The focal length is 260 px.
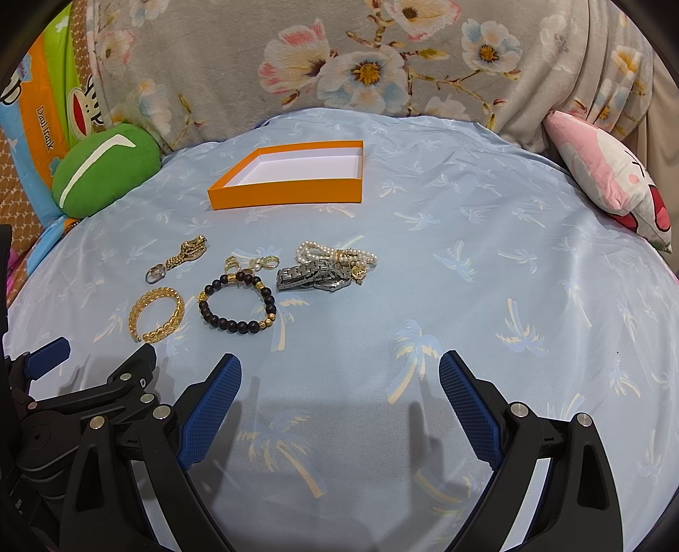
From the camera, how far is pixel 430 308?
18.4 cm

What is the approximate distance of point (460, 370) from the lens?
0.094 meters

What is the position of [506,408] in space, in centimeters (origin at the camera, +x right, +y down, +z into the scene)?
(5.6, 4.2, 6.9)

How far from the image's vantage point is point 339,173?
38.9 cm

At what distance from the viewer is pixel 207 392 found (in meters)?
0.082

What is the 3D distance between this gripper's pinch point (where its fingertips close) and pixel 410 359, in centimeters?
4.9

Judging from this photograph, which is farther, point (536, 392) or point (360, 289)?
point (360, 289)

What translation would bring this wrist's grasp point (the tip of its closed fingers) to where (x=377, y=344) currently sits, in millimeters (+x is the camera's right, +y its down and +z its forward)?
(22, 1, 35)

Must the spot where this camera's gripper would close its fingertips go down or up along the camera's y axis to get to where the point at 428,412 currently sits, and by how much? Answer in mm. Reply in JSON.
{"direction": "down", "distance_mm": 34}

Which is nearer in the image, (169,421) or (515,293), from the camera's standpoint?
(169,421)

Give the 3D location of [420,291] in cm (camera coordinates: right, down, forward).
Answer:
(6.1, 0.5, 19.6)

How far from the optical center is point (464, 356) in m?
0.152

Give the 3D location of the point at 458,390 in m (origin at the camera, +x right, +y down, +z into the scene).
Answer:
(0.047, 0.042, 0.093)

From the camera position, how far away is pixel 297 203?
0.316m

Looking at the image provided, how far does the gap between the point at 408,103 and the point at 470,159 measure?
252 millimetres

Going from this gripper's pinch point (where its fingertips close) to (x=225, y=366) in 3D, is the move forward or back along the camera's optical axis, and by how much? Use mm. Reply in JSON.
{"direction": "back", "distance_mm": 28}

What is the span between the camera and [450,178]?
356 millimetres

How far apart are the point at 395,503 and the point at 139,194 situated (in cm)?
67.2

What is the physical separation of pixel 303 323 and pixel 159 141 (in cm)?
78.1

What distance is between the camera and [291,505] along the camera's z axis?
0.306 ft

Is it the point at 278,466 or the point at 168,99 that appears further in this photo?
the point at 168,99

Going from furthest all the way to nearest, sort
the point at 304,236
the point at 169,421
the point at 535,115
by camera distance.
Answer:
1. the point at 535,115
2. the point at 304,236
3. the point at 169,421

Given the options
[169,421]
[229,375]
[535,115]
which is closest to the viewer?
[169,421]

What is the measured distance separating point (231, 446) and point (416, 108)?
73.2 centimetres

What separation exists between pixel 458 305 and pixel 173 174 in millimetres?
602

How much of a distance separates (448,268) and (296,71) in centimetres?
58.4

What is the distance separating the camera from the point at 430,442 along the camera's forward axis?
11.5cm
